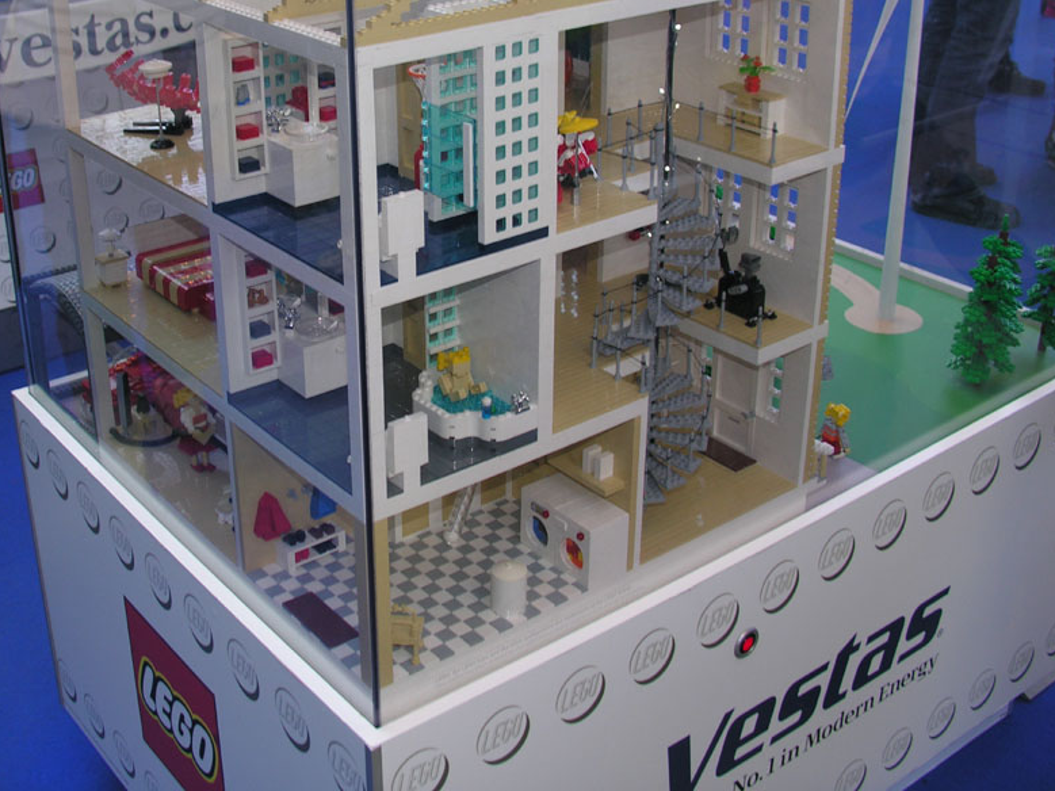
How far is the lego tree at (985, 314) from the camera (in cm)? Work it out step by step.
Opposite edges: (1007, 222), (965, 384)
True size ≈ 19.1 cm
Size in pixels = √((1007 − 965)² + (384 − 222)²) = 167 px
Focal length ≈ 1400 px
Distance = focal length × true size ÷ size in pixels = 1400 × 19.1 ÷ 167 = 160.1 cm
